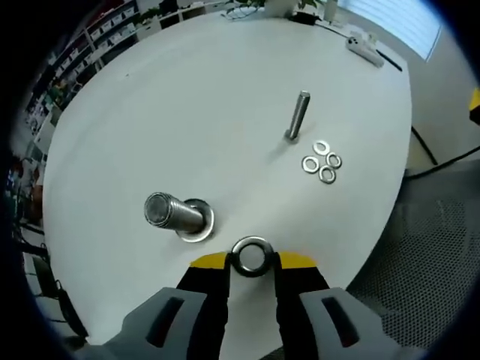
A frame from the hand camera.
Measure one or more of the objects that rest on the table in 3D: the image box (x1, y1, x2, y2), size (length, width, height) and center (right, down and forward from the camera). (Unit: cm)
thin metal bolt: [284, 91, 310, 142], [1.2, 1.0, 6.1], [5.2, -5.5, 13.2] cm

